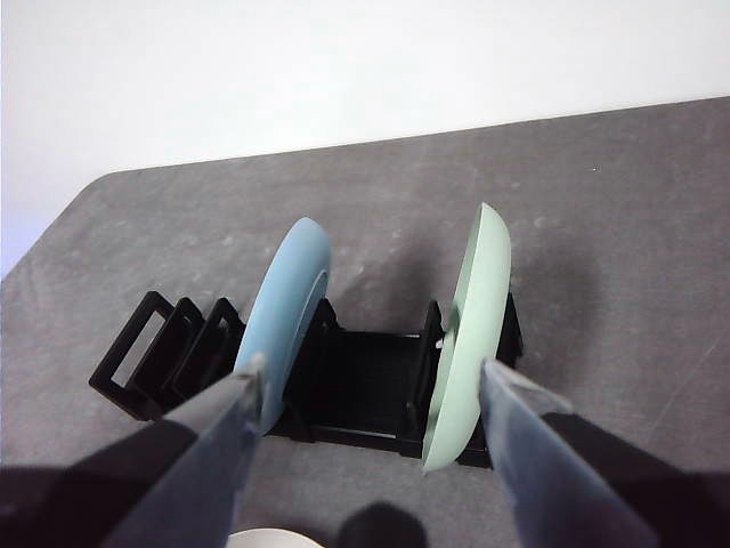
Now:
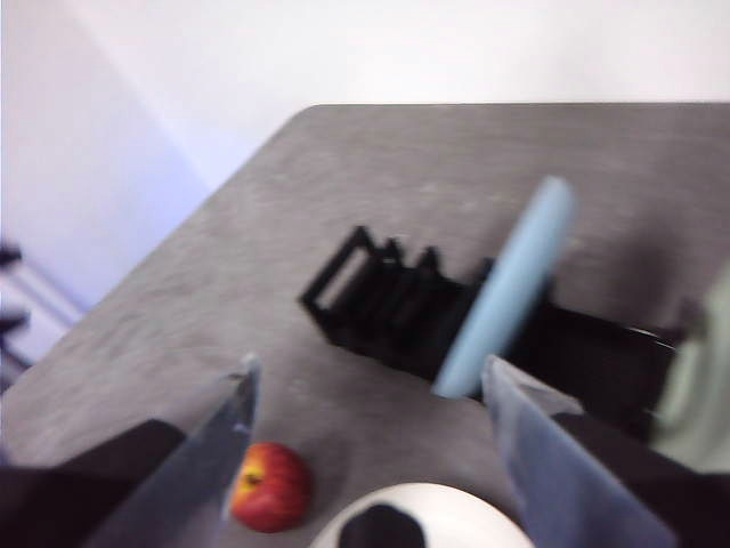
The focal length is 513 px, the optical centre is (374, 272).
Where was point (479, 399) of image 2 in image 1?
[286, 435]
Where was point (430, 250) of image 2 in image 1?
[221, 301]
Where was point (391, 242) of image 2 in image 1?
[187, 301]
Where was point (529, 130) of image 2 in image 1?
[313, 174]
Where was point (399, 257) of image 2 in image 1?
[201, 314]
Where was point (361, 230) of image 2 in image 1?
[155, 295]
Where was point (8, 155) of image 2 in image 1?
out of view
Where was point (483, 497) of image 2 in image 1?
[297, 530]
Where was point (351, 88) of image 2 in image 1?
[142, 154]
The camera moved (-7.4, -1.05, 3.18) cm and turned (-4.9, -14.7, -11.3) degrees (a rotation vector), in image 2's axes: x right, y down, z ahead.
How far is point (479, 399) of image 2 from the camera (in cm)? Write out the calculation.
Match in image 1: (286, 435)
Lens distortion: small
With the camera's turn undone = (286, 435) rotated by (4.9, 14.7, 11.3) degrees = (393, 379)
Disparity in x = 393 - 479 = -86 px
Pixels from centre = 393 - 374 = 19 px
Depth = (focal length × move right - pixels from centre × move ahead) / disparity = (513 × (-7.4) - 19 × 3.18) / (-86) = (-3796.2 - 60.42) / (-86) = -3856.62 / (-86) = 44.8 cm
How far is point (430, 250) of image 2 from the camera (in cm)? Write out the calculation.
Match in image 1: (221, 301)
Lens distortion: small
With the camera's turn undone = (221, 301) rotated by (4.9, 14.7, 11.3) degrees = (358, 240)
Disparity in x = 358 - 430 = -72 px
Pixels from centre = 358 - 374 = -16 px
Depth = (focal length × move right - pixels from centre × move ahead) / disparity = (513 × (-7.4) - (-16) × 3.18) / (-72) = (-3796.2 - (-50.88)) / (-72) = -3745.32 / (-72) = 52.0 cm
